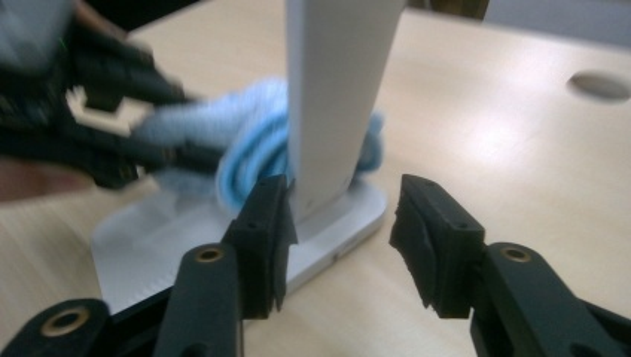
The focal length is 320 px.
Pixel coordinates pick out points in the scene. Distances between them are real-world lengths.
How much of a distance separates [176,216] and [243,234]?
0.16 meters

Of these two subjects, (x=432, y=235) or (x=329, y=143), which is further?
(x=329, y=143)

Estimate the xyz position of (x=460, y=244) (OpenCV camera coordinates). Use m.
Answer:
(0.032, 0.014, 0.070)

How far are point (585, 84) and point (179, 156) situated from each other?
340 mm

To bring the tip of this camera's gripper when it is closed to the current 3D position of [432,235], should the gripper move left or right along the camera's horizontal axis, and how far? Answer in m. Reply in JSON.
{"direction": "right", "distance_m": 0.020}

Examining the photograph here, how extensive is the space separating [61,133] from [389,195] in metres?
0.18

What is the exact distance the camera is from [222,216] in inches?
7.97

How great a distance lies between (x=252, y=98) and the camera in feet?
0.56

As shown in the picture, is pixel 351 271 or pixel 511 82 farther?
pixel 511 82

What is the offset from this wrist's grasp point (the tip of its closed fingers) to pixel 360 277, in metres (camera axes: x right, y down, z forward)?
(0.017, 0.049, 0.071)

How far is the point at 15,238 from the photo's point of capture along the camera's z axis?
0.22m

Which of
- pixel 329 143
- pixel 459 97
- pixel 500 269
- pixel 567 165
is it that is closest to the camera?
pixel 500 269

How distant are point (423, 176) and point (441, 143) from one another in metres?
0.04

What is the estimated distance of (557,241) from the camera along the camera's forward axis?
188 millimetres

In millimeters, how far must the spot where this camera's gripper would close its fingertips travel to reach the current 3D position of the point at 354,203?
87

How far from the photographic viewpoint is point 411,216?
0.288ft

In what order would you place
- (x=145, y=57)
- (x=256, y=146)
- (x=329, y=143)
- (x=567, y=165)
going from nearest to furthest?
(x=329, y=143) < (x=256, y=146) < (x=145, y=57) < (x=567, y=165)

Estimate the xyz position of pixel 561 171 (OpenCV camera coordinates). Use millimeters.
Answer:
(171, -5, 222)

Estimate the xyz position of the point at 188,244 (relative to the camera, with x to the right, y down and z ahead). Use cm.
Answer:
(-7.5, 3.9, 19.1)

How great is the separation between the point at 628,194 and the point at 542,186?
50 millimetres

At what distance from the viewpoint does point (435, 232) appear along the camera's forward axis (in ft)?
0.25

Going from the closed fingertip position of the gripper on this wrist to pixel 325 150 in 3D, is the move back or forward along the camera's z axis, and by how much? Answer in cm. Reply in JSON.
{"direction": "forward", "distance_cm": 2.8}

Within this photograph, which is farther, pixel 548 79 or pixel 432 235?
pixel 548 79

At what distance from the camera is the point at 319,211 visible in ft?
0.63

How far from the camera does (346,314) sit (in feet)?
0.56

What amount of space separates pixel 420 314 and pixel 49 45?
0.21 meters

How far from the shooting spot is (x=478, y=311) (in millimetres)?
71
